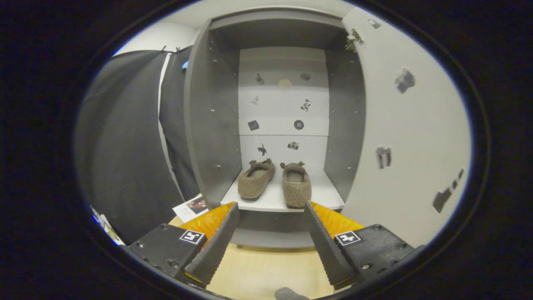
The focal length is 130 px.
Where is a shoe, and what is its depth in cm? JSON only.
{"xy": [295, 197], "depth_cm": 28.4}
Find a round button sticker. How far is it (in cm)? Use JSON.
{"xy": [298, 124], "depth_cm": 48.0}
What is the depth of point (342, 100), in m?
0.33
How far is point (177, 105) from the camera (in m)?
0.69
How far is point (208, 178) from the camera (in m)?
0.29
